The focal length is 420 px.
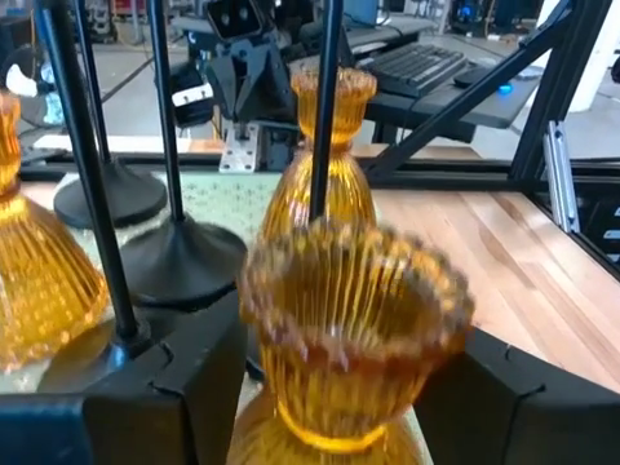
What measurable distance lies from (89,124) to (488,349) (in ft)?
0.336

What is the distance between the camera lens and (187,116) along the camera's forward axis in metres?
0.416

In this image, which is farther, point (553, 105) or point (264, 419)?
point (553, 105)

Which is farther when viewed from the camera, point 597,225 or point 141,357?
point 597,225

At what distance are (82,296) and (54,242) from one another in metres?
0.026

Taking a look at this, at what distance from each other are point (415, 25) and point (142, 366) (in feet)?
4.259

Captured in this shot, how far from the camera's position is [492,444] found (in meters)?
0.065

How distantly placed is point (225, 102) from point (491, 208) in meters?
0.404

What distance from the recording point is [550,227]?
0.562 meters

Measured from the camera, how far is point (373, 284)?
0.094 m

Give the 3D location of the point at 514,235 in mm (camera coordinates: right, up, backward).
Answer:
(255, -4, -539)

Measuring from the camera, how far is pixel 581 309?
0.429 metres

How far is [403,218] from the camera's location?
0.554m

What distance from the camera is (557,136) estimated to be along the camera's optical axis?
0.590 m

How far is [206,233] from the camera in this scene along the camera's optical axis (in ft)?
0.722

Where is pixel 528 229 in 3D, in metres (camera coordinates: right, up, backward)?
(0.282, 0.004, -0.558)

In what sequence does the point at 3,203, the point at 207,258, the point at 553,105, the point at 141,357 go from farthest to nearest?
the point at 553,105 → the point at 207,258 → the point at 3,203 → the point at 141,357
